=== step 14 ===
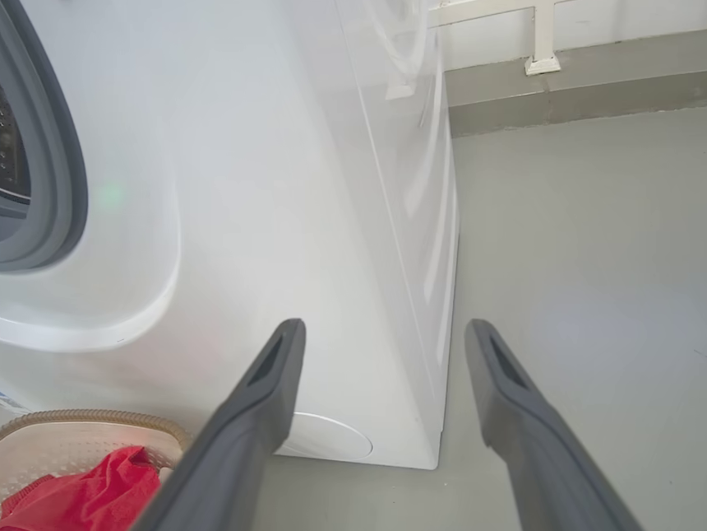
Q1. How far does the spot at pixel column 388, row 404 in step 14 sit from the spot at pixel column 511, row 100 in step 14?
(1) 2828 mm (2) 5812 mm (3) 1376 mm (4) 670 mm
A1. 4

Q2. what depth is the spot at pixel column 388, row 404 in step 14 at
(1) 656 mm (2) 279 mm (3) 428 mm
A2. 2

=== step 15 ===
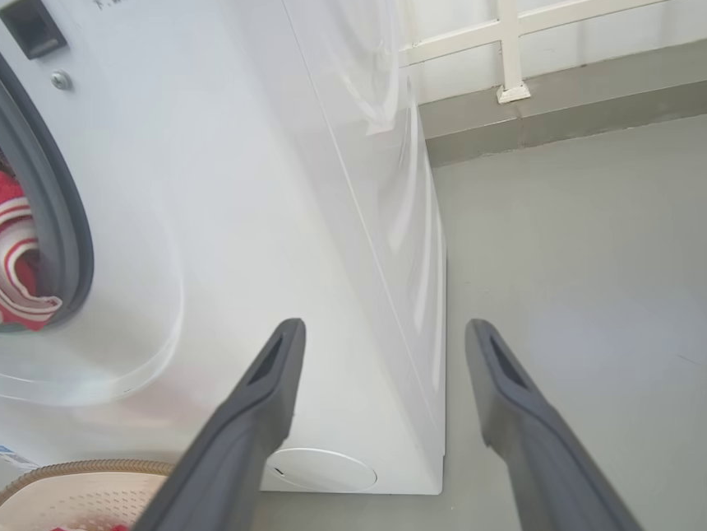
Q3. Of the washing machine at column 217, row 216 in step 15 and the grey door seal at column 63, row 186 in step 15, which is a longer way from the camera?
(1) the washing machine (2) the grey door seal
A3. 2

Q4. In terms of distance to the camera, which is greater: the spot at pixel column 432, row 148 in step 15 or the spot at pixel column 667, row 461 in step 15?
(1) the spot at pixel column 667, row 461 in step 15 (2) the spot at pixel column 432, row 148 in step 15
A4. 2

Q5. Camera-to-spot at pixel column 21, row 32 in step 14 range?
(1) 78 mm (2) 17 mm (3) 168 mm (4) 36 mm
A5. 3

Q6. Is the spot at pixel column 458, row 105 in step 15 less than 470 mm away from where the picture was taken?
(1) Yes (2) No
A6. 2

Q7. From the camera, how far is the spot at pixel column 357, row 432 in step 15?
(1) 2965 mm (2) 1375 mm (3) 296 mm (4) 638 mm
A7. 3

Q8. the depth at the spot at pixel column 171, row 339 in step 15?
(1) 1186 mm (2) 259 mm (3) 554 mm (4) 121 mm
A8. 2

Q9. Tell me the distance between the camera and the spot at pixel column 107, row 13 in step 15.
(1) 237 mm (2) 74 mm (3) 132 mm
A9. 3

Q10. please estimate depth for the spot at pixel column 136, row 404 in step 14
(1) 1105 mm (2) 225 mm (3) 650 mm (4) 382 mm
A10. 4

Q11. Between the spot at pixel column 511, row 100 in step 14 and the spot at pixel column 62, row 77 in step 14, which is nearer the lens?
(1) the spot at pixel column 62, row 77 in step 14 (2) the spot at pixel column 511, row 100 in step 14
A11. 1

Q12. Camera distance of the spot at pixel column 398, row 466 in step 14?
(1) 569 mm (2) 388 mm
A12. 2

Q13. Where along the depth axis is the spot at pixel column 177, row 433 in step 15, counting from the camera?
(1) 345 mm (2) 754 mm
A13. 1

